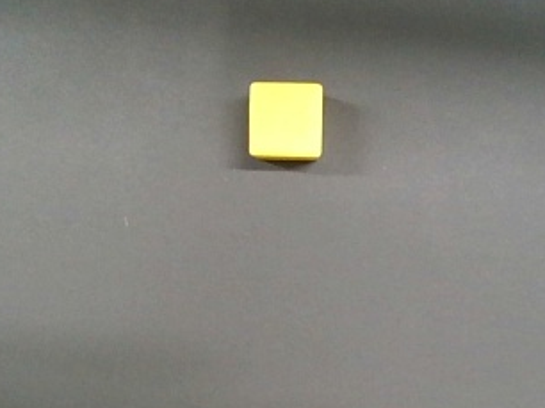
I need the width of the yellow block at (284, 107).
4.9 cm wide.

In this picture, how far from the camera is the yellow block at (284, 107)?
47.6 cm or so.

